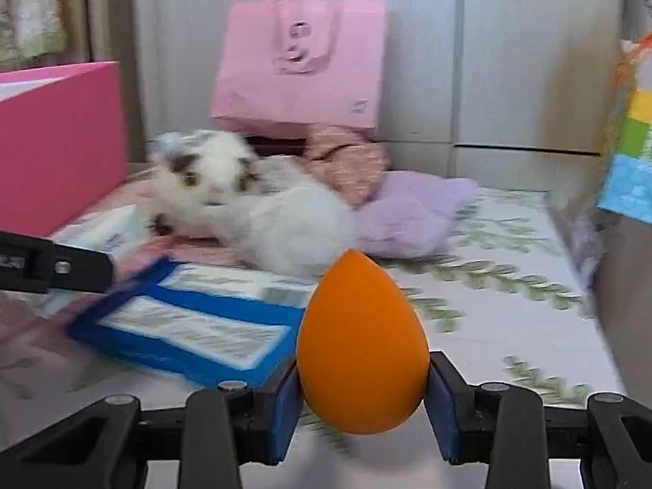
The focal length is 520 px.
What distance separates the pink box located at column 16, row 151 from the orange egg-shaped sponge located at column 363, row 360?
298mm.
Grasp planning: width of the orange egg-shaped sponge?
39mm.
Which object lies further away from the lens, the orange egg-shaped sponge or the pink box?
The pink box.
